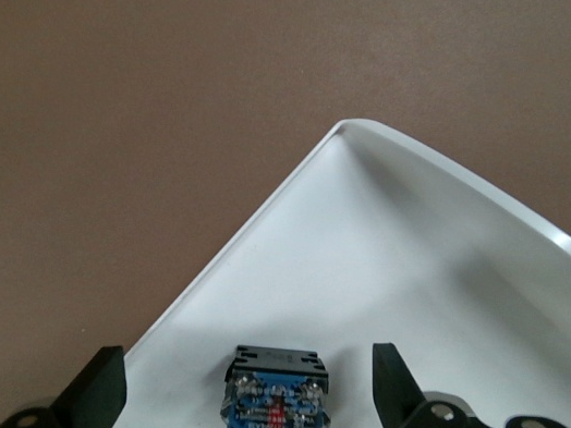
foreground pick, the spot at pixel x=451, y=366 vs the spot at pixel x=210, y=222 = the spot at pixel x=451, y=366
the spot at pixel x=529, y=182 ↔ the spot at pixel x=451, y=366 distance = 14.6 centimeters
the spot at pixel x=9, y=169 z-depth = 24.1 centimeters
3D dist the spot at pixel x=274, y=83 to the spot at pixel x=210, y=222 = 9.2 centimeters
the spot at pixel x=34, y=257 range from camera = 24.1 centimeters
